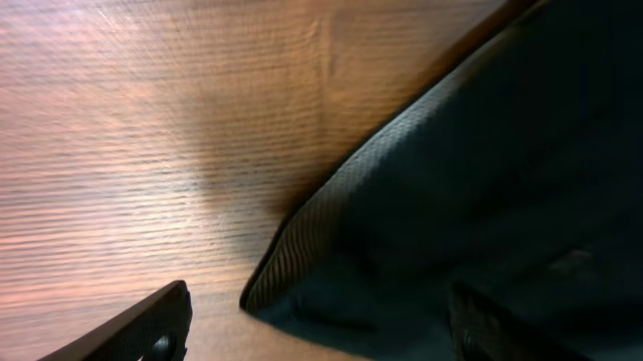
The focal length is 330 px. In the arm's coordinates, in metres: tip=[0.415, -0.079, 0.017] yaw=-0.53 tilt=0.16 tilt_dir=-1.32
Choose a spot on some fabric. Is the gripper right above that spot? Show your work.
Fabric: pixel (492, 202)
Where the gripper would land: (311, 233)
Error right in the image ≈ 0.067 m
Error up in the image ≈ 0.010 m
Image right, in the arm's axes = (cos(yaw), sin(yaw)) = (cos(-0.53), sin(-0.53)) = (0.863, -0.506)
Image up, in the arm's axes = (-sin(yaw), cos(yaw)) = (0.506, 0.863)
Move = error right × image right + error up × image up = 0.067 × (0.863, -0.506) + 0.010 × (0.506, 0.863) = (0.063, -0.025) m
New position = tip + move = (0.415, -0.079) + (0.063, -0.025) = (0.478, -0.104) m
Distance to move = √(0.063² + (-0.025)²) = 0.068 m
Lined up (within 0.02 m)? 0.068 ≥ 0.02, so no
